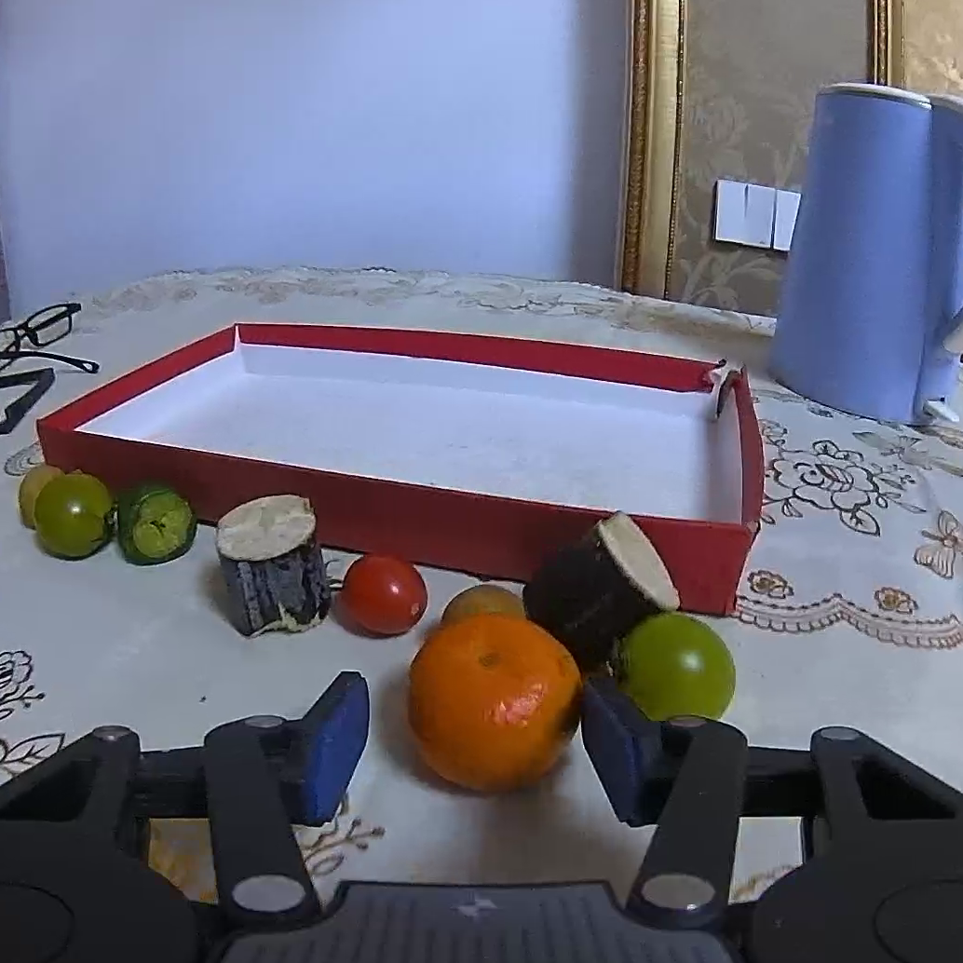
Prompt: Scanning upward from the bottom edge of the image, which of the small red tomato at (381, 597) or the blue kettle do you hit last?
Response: the blue kettle

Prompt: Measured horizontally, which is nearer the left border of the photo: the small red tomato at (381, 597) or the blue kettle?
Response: the small red tomato

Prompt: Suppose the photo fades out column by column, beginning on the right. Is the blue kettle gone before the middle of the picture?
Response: yes

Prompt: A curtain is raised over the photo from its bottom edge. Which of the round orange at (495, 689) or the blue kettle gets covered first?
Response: the round orange

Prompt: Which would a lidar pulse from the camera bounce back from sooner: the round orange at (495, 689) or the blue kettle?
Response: the round orange

